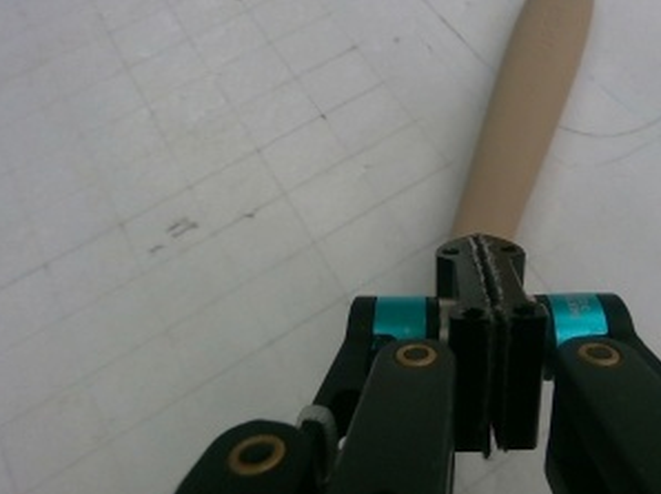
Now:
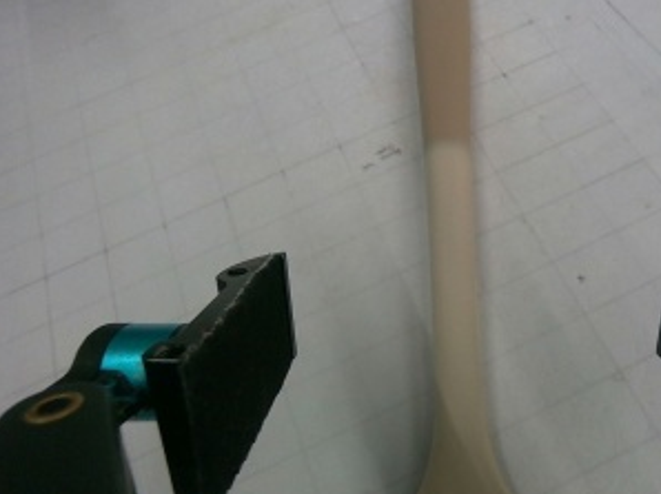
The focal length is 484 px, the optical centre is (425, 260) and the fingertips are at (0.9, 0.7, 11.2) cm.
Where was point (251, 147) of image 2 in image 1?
[5, 234]
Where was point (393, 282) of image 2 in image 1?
[187, 402]
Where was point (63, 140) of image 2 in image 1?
out of view
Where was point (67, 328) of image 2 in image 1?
out of view
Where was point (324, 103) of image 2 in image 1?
[102, 167]
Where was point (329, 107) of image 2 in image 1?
[108, 173]
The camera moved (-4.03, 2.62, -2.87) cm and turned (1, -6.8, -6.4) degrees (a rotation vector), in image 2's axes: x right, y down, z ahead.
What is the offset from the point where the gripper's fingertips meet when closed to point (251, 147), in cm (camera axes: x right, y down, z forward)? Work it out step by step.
Same point in image 1: (5, 234)
Lens distortion: small
Corrected for the turn = (5, 234) rotated by (-1, 6.8, 6.4) degrees = (102, 205)
Parallax in x = 102 - 251 = -149 px
Pixels from centre = 102 - 425 = -323 px
Depth = (focal length * move right - pixels from centre * move ahead) / parallax = (484 * (-4.03) - (-323) * (-2.87)) / (-149) = (-1950.52 - 927.01) / (-149) = -2877.53 / (-149) = 19.3 cm
Right of the camera = (x - centre x) * depth / focal length = (251 - 425) * 19.3 / 484 = -6.9 cm
Down from the camera = (y - centre y) * depth / focal length = (147 - 260) * 19.3 / 484 = -4.5 cm
Offset = (right, down, depth) - fingertips = (-6.9, -4.5, 19.3) - (0.9, 0.7, 11.2) = (-7.8, -5.2, 8.1) cm
Would closing now pinch that exact spot? no
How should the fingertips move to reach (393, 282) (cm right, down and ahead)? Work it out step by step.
Same point in image 1: (187, 402)
Lens distortion: small
Corrected for the turn = (187, 402) rotated by (-1, 6.8, 6.4) degrees = (240, 381)
Parallax in x = 240 - 393 = -153 px
Pixels from centre = 240 - 425 = -185 px
Depth = (focal length * move right - pixels from centre * move ahead) / parallax = (484 * (-4.03) - (-185) * (-2.87)) / (-153) = (-1950.52 - 530.95) / (-153) = -2481.47 / (-153) = 16.2 cm
Right of the camera = (x - centre x) * depth / focal length = (393 - 425) * 16.2 / 484 = -1.1 cm
Down from the camera = (y - centre y) * depth / focal length = (282 - 260) * 16.2 / 484 = 0.7 cm
Offset = (right, down, depth) - fingertips = (-1.1, 0.7, 16.2) - (0.9, 0.7, 11.2) = (-2.0, 0.0, 5.0) cm
Would closing now pinch that exact spot? no
